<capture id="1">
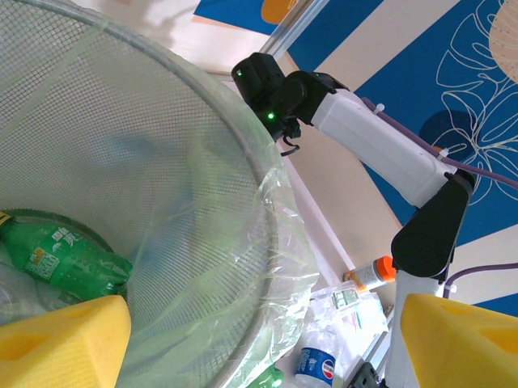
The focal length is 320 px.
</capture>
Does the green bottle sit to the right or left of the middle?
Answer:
Left
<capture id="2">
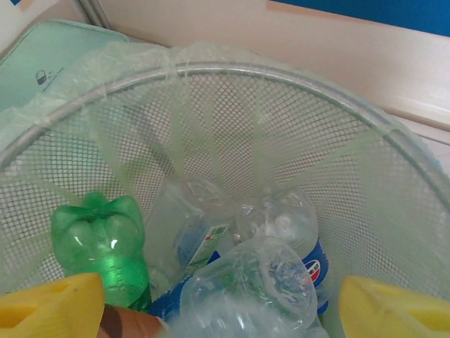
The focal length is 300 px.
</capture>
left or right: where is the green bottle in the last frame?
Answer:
Left
